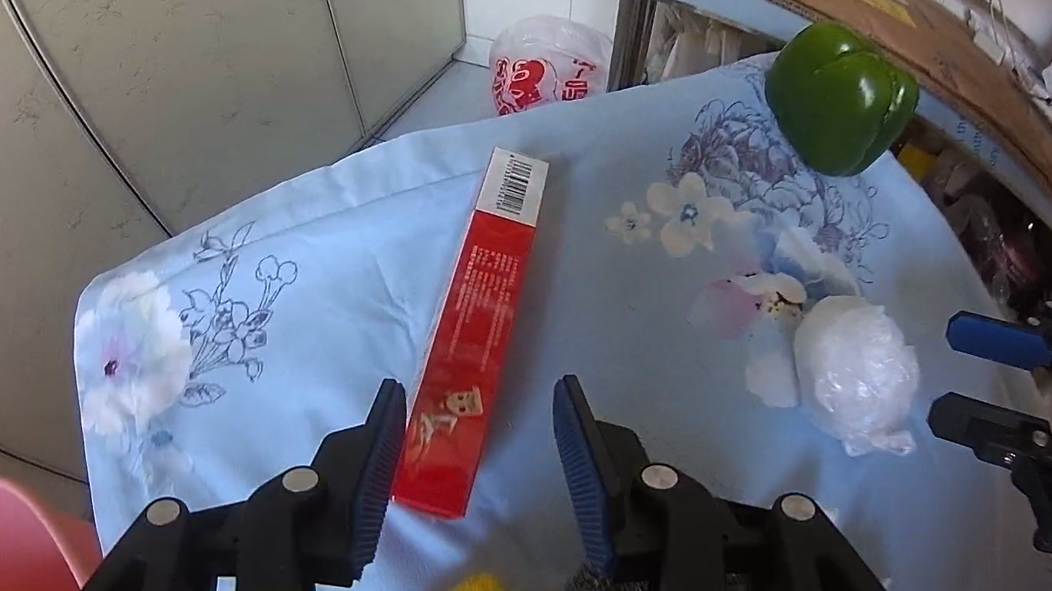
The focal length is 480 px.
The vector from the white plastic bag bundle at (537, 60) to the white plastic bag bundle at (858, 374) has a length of 74 centimeters.
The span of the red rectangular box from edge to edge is 2 centimeters.
